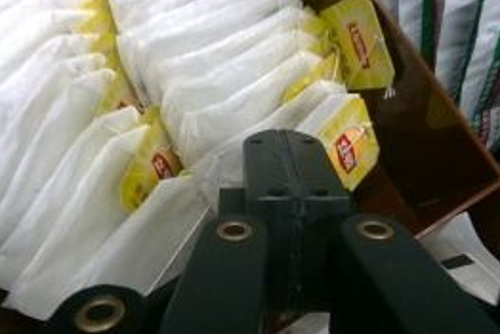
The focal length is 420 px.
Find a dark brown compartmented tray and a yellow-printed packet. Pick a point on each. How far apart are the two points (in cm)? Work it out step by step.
Dark brown compartmented tray: at (439, 178), depth ≈ 12.2 cm
Yellow-printed packet: at (350, 18), depth ≈ 12.5 cm
Offset across the image ≈ 5.5 cm
Depth offset = 12.5 − 12.2 = 0.3 cm
Total distance = √(offset across the image² + depth offset²) = √(5.5² + 0.3²) = 5.5 cm
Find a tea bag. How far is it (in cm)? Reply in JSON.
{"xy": [25, 231], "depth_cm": 10.3}
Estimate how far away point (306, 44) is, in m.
0.130
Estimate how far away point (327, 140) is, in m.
0.117
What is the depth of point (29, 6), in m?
0.117
